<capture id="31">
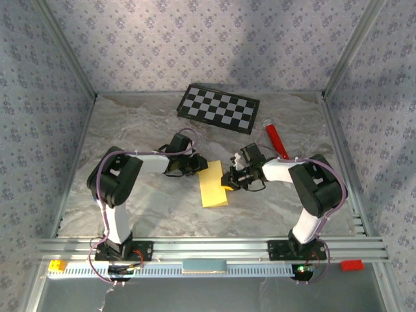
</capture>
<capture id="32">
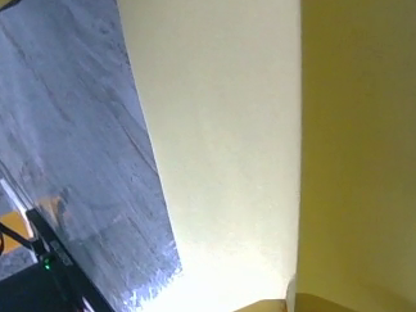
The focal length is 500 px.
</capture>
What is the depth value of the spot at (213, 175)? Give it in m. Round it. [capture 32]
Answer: It's about 0.13 m away.
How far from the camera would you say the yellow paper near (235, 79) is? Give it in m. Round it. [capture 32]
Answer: 0.11 m.
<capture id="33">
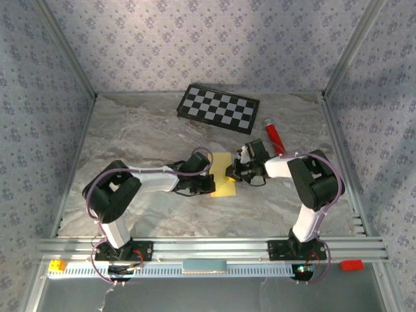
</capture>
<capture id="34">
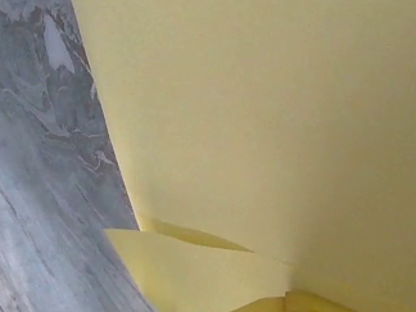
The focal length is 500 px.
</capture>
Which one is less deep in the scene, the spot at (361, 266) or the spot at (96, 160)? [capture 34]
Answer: The spot at (361, 266).
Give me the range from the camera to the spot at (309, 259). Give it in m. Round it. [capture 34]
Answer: I'd estimate 0.09 m.
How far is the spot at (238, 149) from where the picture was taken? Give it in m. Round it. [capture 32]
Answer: 0.12 m, roughly.
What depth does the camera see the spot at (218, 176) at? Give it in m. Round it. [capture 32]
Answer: The depth is 0.13 m.
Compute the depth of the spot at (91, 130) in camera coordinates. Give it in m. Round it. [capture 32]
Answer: The depth is 0.23 m.
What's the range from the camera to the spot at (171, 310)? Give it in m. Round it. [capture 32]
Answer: 0.24 m, roughly.
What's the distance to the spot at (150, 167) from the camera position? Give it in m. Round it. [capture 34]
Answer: Depth: 0.13 m.
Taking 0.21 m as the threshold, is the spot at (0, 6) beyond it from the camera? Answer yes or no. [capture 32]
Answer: No.
